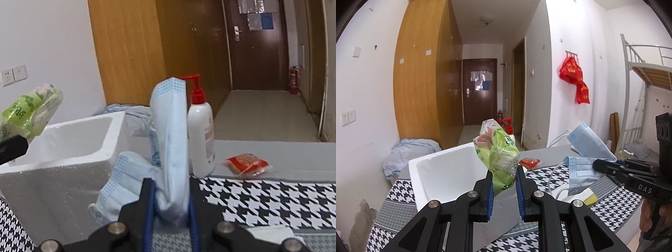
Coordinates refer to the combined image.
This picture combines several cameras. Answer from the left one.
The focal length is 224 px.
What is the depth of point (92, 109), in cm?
168.8
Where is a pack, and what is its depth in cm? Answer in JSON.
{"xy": [30, 111], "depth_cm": 17.7}
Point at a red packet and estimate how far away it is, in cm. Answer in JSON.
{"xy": [248, 164], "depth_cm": 41.3}
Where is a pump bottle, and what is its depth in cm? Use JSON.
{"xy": [201, 135], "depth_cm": 40.3}
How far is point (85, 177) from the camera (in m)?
0.232
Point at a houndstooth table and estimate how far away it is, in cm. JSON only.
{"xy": [297, 200], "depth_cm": 32.4}
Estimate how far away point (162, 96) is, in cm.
13.4
